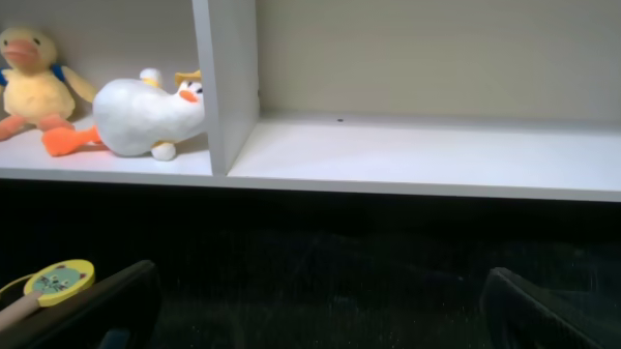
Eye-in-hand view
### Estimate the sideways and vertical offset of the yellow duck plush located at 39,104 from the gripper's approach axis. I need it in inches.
12.8 inches to the left, 1.8 inches down

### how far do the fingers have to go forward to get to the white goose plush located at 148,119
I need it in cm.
22.8 centimetres

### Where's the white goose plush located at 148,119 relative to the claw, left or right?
Left

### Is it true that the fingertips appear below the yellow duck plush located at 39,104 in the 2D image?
Yes

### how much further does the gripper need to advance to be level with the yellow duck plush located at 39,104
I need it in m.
0.288 metres

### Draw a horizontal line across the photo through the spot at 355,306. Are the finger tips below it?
No

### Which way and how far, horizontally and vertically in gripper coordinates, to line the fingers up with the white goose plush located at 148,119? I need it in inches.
6.7 inches to the left, 1.6 inches down

